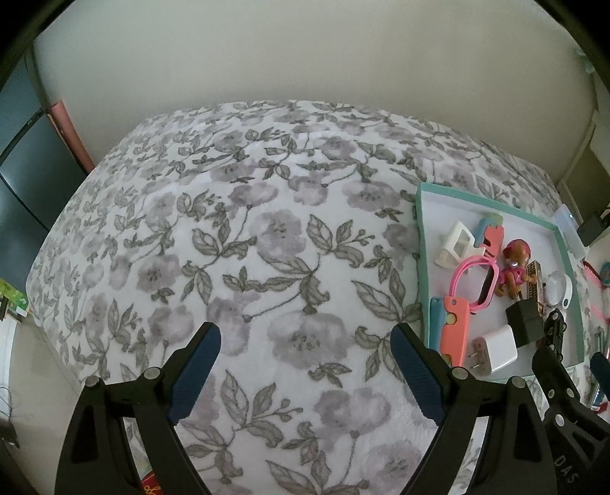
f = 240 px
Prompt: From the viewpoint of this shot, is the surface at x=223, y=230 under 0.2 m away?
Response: No.

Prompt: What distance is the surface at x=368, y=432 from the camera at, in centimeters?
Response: Maybe 16.4 cm.

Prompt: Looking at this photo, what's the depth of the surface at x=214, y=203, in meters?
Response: Somewhere near 0.310 m.

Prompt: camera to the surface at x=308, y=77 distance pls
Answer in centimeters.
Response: Its depth is about 42.9 cm.

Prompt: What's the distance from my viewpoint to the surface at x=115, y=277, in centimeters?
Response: It's roughly 26.3 cm from the lens.

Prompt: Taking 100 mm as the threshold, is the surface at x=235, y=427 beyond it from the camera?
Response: Yes.

